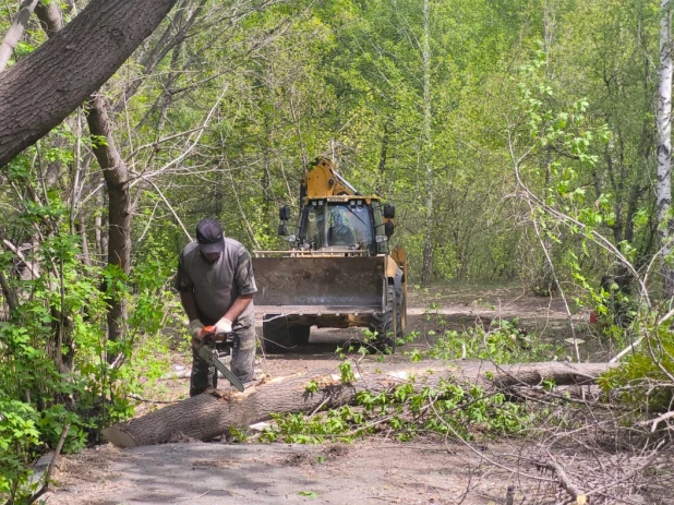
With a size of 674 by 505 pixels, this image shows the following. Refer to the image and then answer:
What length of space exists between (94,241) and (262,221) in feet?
57.3

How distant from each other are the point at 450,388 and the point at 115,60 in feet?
23.9

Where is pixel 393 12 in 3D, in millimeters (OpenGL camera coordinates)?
(2111, 9018, -64125)

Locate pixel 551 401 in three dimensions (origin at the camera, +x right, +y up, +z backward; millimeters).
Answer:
(1946, -1357, -15492)

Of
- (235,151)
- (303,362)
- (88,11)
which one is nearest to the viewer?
(88,11)

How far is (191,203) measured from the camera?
4812 cm

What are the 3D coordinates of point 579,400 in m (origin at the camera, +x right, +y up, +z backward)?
(1.93, -1.18, -13.57)

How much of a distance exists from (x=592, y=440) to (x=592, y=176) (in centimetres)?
2288

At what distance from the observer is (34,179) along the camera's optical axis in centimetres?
1519

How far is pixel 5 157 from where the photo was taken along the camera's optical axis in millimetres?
8672

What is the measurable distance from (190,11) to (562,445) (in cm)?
1396

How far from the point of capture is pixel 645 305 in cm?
1984

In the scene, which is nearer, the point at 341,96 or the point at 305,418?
the point at 305,418

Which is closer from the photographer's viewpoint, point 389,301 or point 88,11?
point 88,11

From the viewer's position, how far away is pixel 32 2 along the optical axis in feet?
34.1

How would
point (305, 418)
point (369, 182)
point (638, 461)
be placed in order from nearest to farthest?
1. point (638, 461)
2. point (305, 418)
3. point (369, 182)

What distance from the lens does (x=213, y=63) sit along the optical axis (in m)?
27.2

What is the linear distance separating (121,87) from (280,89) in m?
22.7

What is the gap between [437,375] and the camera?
53.5ft

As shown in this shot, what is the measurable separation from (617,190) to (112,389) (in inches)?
748

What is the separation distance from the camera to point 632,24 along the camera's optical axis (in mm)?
32000

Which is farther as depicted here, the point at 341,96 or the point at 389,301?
the point at 341,96

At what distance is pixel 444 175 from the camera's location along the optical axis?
197 feet
